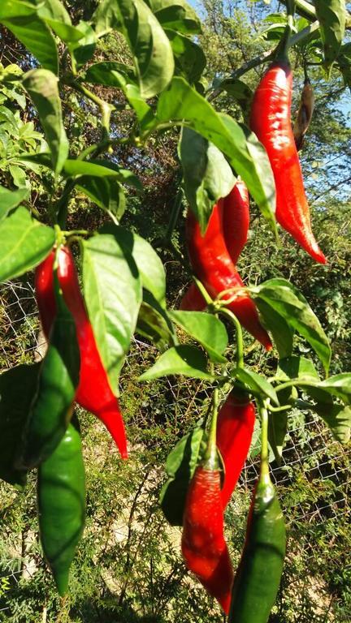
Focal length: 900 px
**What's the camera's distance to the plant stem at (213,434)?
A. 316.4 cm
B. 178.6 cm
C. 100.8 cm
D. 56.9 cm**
D

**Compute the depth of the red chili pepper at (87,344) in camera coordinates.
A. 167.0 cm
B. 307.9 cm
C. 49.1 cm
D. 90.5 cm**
C

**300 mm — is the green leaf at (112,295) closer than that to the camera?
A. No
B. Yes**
A

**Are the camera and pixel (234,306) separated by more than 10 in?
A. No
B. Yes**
B

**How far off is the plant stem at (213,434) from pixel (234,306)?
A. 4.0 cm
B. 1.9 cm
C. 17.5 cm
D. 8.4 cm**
D

